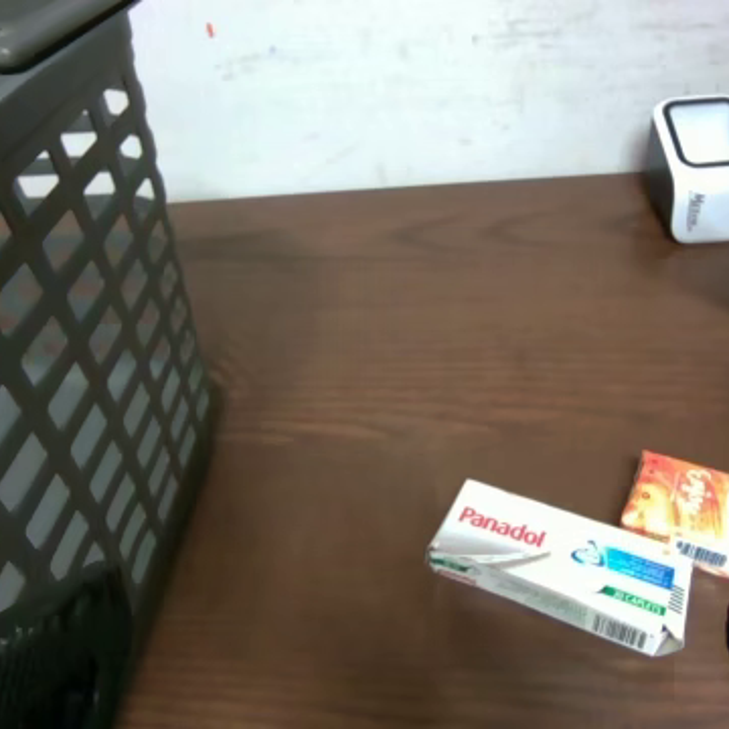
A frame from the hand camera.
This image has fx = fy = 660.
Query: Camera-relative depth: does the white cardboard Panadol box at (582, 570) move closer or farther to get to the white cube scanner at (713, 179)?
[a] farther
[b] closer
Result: [a] farther
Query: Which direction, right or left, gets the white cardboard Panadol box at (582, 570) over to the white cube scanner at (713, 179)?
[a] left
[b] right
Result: [b] right
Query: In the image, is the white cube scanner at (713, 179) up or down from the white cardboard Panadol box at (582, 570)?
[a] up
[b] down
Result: [a] up
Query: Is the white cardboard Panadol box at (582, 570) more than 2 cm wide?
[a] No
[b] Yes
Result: [b] Yes
